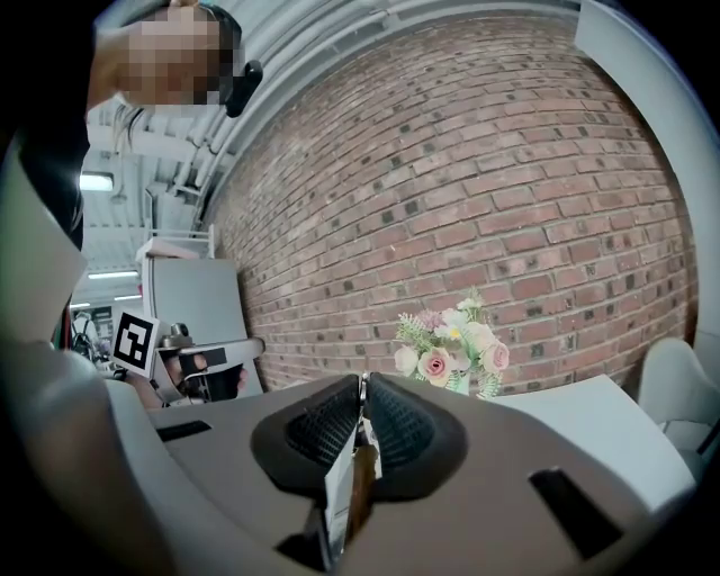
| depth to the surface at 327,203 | 25.1 in |
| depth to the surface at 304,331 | 30.0 in |
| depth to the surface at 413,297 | 19.7 in |
